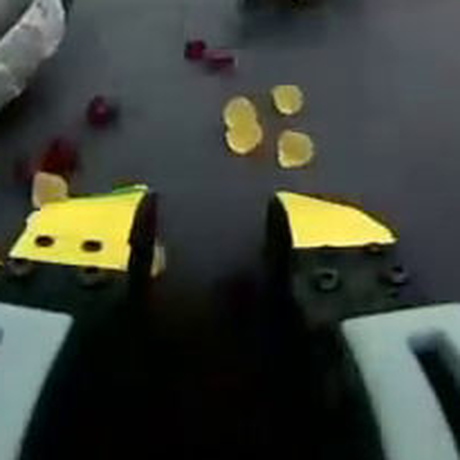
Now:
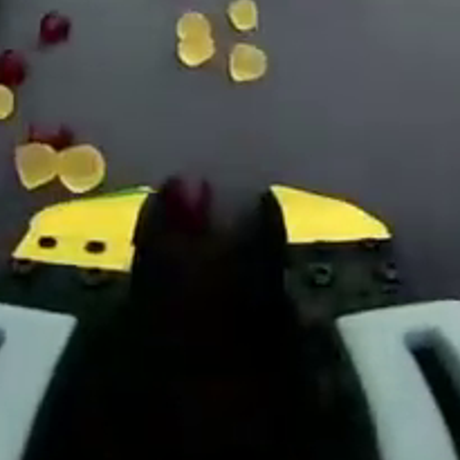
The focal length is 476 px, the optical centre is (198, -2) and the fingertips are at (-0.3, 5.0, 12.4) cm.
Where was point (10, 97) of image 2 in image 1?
[63, 187]
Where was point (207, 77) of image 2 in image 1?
[256, 163]
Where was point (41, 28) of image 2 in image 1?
[88, 112]
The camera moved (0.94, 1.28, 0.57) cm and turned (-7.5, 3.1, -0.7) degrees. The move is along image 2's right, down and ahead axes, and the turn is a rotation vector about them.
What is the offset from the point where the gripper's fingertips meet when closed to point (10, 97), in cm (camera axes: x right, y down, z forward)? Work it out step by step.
In image 1: (63, 187)
Lens distortion: too large to triangulate
Depth by eye ~ 17.1 cm
Right of the camera ~ -7.3 cm
Down from the camera ~ 3.9 cm
From the fingertips = (right, down, depth) - fingertips = (-7.3, 3.9, 17.1) - (-0.3, 5.0, 12.4) = (-7.0, -1.1, 4.7) cm
Between the fingers? no
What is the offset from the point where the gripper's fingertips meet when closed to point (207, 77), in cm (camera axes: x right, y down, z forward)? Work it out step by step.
In image 1: (256, 163)
Lens distortion: too large to triangulate
Depth by eye ~ 19.7 cm
Right of the camera = (x - centre x) * depth / focal length = (207 - 198) * 19.7 / 476 = 0.4 cm
Down from the camera = (y - centre y) * depth / focal length = (77 - (-2)) * 19.7 / 476 = 3.3 cm
From the fingertips = (right, down, depth) - fingertips = (0.4, 3.3, 19.7) - (-0.3, 5.0, 12.4) = (0.7, -1.7, 7.3) cm
Between the fingers? no
